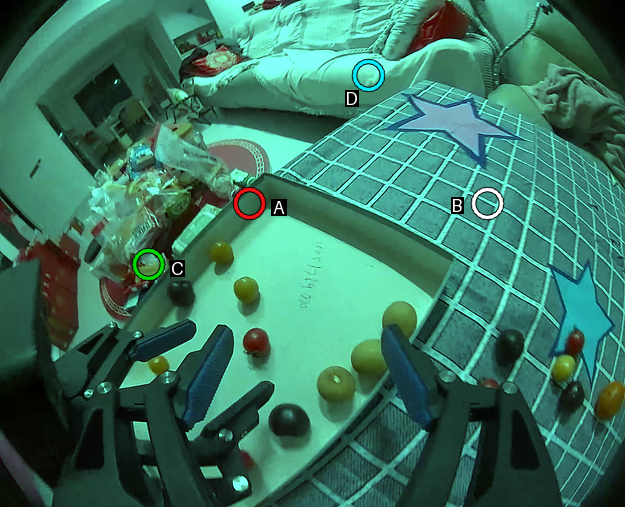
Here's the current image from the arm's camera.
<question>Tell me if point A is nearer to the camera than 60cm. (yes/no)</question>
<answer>yes</answer>
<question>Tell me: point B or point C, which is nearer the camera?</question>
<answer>point B</answer>
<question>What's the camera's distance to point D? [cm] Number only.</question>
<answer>73.2</answer>
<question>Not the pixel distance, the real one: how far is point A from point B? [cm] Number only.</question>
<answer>25.9</answer>
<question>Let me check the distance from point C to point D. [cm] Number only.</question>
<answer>103.0</answer>
